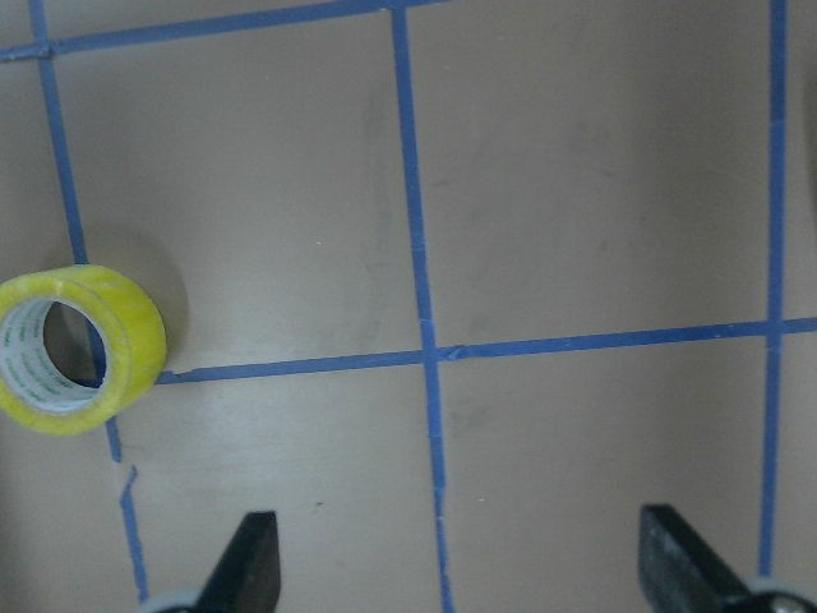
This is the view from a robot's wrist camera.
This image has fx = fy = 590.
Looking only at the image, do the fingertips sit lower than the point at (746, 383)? yes
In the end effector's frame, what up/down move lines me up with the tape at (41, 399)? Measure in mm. 29 mm down
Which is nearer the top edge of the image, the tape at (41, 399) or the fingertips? the tape at (41, 399)
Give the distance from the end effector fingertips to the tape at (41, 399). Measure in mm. 367 mm
